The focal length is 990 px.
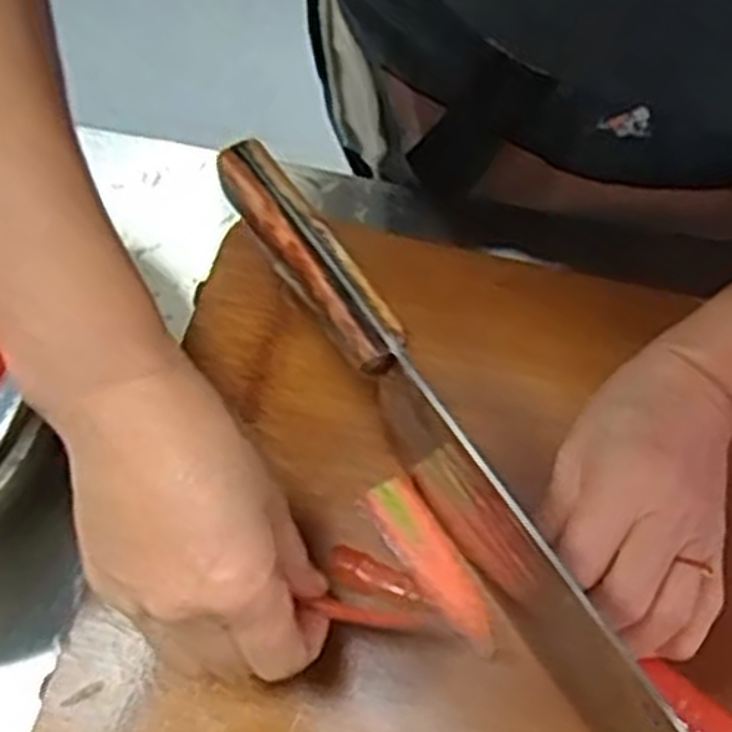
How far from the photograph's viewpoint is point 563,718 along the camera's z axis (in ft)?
1.306

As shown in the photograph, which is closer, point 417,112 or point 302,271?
point 302,271

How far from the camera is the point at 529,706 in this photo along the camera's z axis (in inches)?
15.83

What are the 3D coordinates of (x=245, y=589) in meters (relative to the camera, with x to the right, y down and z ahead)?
(-0.041, 0.076, 0.338)

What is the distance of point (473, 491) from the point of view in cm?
43.7

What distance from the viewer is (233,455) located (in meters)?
0.348

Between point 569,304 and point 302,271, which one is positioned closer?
point 302,271

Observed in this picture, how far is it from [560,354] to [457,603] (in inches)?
4.89

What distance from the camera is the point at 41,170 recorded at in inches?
13.23

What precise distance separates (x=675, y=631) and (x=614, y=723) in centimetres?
4.4

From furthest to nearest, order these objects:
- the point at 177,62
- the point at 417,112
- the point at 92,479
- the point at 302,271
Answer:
the point at 177,62 → the point at 417,112 → the point at 302,271 → the point at 92,479

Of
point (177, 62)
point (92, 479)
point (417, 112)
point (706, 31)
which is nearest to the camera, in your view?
point (706, 31)

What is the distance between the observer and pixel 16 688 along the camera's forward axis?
0.495 m

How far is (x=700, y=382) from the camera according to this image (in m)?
0.396

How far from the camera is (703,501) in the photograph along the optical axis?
0.372 m

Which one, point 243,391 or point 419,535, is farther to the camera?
point 243,391

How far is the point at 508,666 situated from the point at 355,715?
0.068 m

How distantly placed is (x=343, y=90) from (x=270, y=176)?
0.856 feet

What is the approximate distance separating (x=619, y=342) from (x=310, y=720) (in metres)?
0.217

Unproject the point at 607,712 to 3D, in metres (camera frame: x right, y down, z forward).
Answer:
(0.087, 0.125, 0.340)

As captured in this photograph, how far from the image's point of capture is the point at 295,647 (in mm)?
356

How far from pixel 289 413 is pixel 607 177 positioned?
0.582 feet

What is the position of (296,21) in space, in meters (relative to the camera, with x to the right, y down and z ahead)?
(-0.098, -0.519, 1.614)
